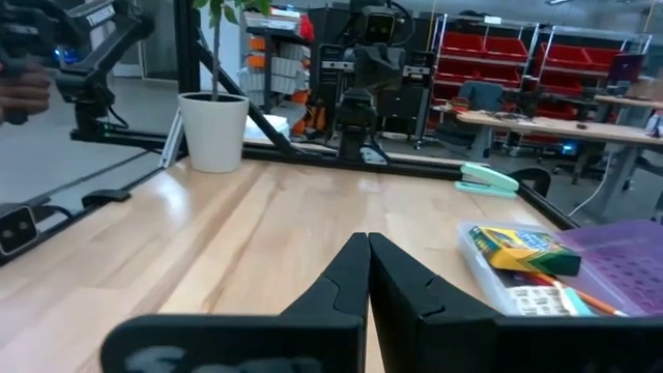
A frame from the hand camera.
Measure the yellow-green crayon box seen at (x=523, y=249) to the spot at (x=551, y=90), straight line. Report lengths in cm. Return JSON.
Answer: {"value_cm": 437.5}
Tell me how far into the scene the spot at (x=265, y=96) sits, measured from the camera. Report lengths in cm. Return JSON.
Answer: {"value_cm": 258.5}
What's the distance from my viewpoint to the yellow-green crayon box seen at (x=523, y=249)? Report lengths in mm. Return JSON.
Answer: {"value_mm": 394}
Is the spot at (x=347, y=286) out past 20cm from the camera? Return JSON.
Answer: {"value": false}
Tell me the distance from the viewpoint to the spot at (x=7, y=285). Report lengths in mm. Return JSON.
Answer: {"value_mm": 317}
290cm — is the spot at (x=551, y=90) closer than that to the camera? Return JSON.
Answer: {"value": false}
